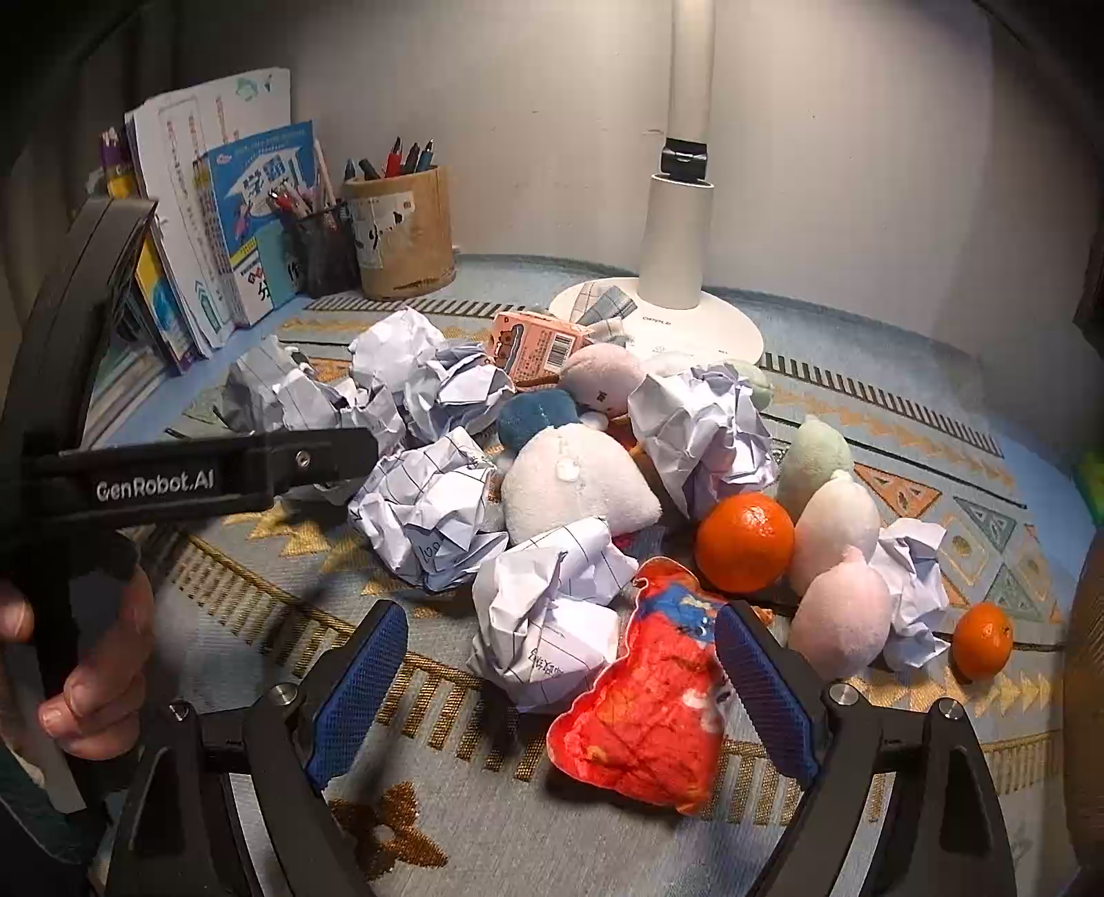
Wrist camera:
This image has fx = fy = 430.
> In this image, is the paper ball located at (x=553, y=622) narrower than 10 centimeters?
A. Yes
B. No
A
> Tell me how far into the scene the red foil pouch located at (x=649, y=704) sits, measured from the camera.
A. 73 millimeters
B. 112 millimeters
B
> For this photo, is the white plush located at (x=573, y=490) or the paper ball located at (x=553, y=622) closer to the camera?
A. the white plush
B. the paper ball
B
